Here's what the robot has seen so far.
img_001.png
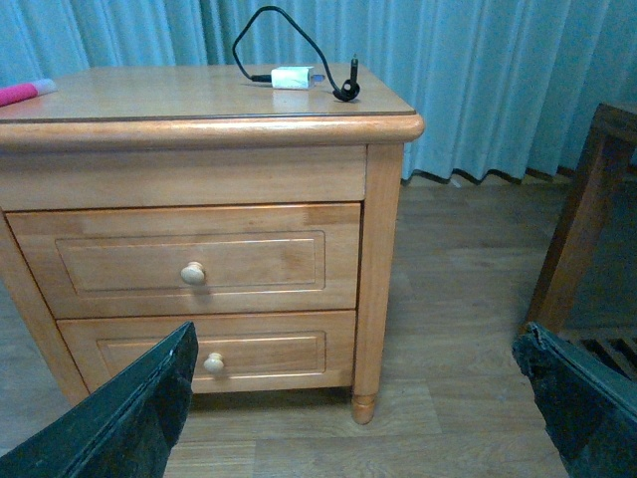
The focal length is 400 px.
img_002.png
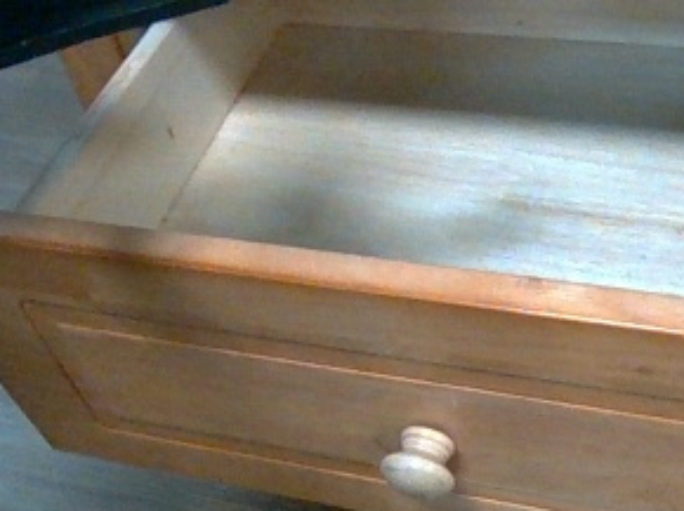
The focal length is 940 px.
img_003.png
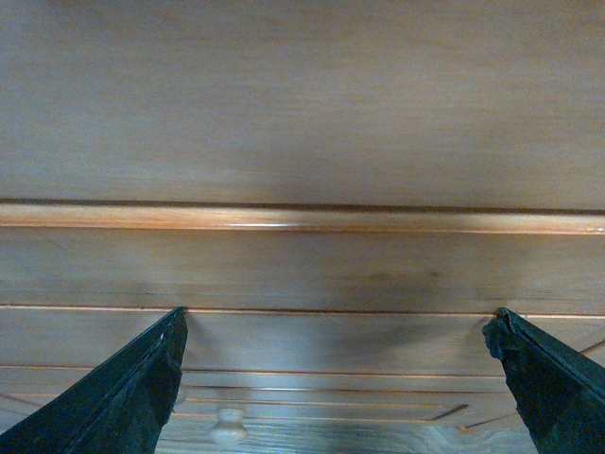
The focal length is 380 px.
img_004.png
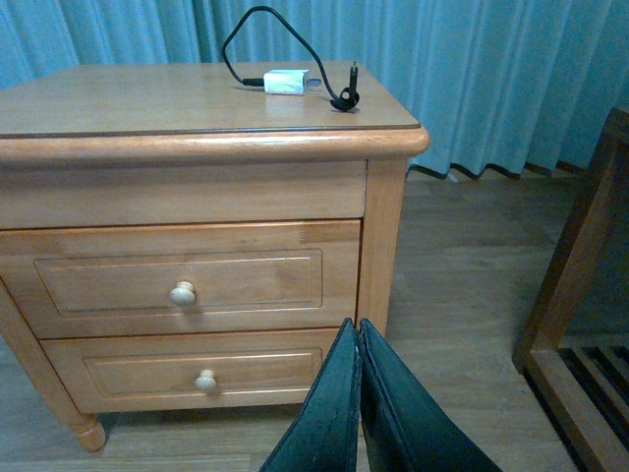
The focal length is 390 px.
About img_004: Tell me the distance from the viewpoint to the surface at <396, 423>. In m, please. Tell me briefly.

0.065 meters.

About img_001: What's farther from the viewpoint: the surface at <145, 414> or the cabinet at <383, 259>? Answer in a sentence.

My answer is the cabinet at <383, 259>.

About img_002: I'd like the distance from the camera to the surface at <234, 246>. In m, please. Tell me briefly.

0.290 meters from the camera.

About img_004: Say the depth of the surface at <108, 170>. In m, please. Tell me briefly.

Approximately 0.348 meters.

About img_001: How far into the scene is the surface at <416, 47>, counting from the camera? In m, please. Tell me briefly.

Close to 1.230 meters.

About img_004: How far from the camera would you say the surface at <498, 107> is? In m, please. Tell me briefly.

Roughly 1.300 meters from the viewpoint.

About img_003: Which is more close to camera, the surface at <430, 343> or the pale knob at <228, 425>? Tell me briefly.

Should be the surface at <430, 343>.

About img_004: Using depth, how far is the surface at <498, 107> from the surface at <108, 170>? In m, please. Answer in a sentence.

My estimate is 1.301 meters.

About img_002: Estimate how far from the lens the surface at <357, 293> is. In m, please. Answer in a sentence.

I'd say 0.271 meters.

